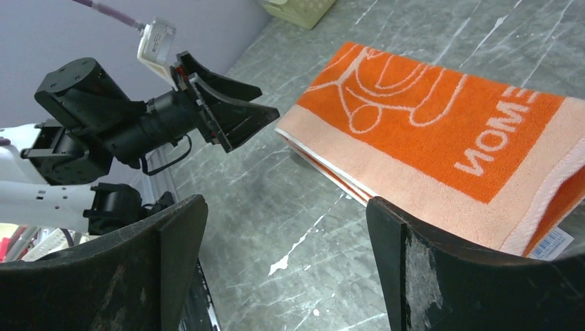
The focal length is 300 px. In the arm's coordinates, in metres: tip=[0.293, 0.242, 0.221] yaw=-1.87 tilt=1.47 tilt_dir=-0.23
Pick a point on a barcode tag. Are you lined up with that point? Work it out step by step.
Barcode tag: at (553, 244)
Spot straight below the gripper: (415, 278)
Error right in the image ≈ 0.118 m
Error up in the image ≈ 0.012 m
Image right, in the arm's axes = (cos(yaw), sin(yaw)) = (cos(-1.87), sin(-1.87)) = (-0.295, -0.956)
Image up, in the arm's axes = (-sin(yaw), cos(yaw)) = (0.956, -0.295)
Move = error right × image right + error up × image up = 0.118 × (-0.295, -0.956) + 0.012 × (0.956, -0.295) = (-0.023, -0.116) m
New position = tip + move = (0.293, 0.242) + (-0.023, -0.116) = (0.270, 0.126) m
Length of the move = √((-0.023)² + (-0.116)²) = 0.118 m
Lined up (within 0.02 m)? 0.118 ≥ 0.02, so no
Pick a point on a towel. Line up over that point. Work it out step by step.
Towel: at (435, 138)
Spot straight below the gripper: (415, 278)
Error right in the image ≈ 0.058 m
Error up in the image ≈ 0.135 m
Image right, in the arm's axes = (cos(yaw), sin(yaw)) = (cos(-1.87), sin(-1.87)) = (-0.295, -0.956)
Image up, in the arm's axes = (-sin(yaw), cos(yaw)) = (0.956, -0.295)
Move = error right × image right + error up × image up = 0.058 × (-0.295, -0.956) + 0.135 × (0.956, -0.295) = (0.112, -0.095) m
New position = tip + move = (0.293, 0.242) + (0.112, -0.095) = (0.405, 0.147) m
Length of the move = √(0.112² + (-0.095)²) = 0.147 m
Lined up before moving (within 0.02 m)? 0.147 ≥ 0.02, so no
